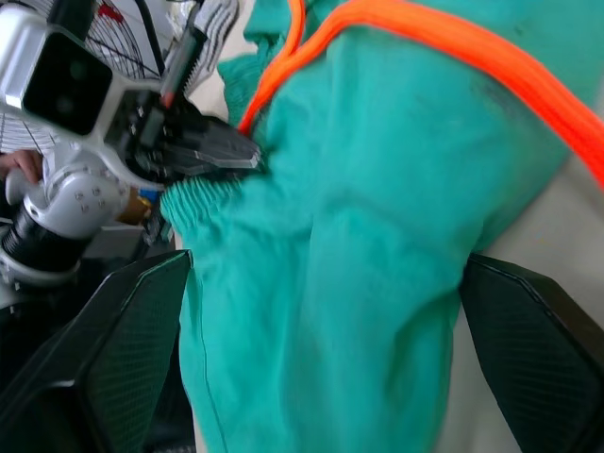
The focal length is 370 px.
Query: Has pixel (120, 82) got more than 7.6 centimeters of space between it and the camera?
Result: Yes.
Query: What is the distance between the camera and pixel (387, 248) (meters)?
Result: 0.088 meters.
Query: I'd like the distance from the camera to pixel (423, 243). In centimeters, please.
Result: 8.5 centimeters.
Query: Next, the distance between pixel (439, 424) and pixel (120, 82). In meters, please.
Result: 0.201 meters.
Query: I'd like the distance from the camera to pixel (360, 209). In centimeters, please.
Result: 9.3 centimeters.
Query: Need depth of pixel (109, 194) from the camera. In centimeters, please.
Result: 28.7 centimeters.
